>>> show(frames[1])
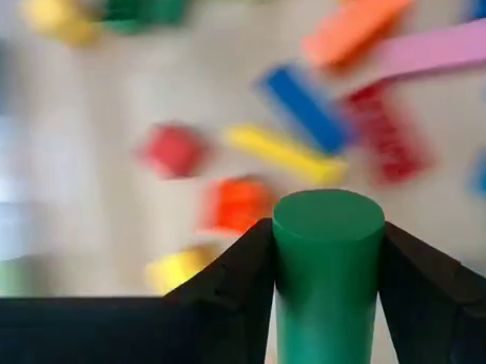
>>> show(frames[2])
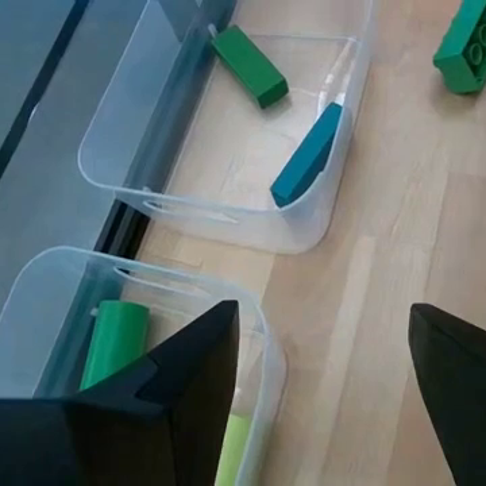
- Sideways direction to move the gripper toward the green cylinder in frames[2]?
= left
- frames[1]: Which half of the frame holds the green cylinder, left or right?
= right
